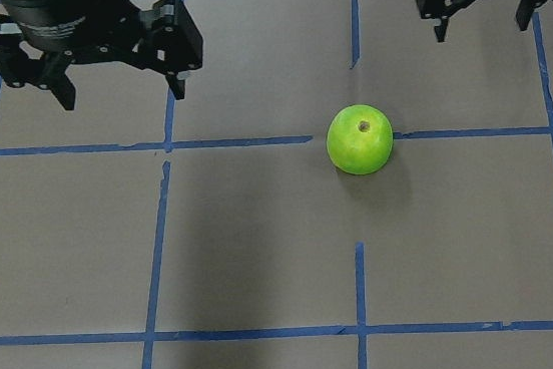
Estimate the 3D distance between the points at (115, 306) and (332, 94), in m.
0.369
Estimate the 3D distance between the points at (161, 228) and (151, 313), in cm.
10.2
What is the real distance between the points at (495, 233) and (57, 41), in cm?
54.7
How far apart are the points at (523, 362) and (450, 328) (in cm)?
8.6
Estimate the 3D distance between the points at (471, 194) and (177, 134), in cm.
37.9
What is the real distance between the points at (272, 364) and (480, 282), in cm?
25.1
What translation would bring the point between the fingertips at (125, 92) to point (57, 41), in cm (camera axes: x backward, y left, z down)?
12.8, 0.5, -2.3
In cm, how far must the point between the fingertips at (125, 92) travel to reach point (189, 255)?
29.9
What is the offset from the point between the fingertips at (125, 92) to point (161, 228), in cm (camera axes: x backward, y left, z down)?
-26.1, 3.7, 14.3
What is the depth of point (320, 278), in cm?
81.0
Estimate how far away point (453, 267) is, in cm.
80.9
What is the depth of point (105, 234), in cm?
85.0
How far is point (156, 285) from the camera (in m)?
0.824
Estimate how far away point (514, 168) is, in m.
0.861
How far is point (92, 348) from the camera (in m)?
0.795
